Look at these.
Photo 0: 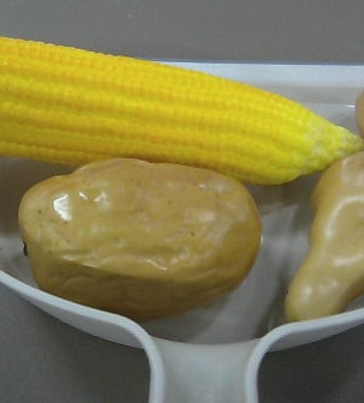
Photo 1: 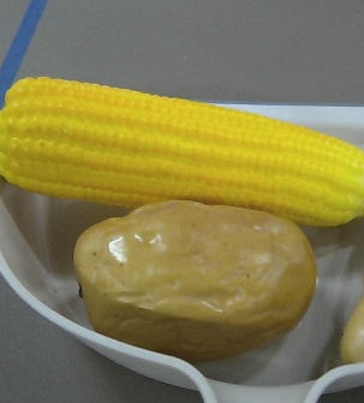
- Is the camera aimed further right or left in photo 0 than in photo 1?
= right
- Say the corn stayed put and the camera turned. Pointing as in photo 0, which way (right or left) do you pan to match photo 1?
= left
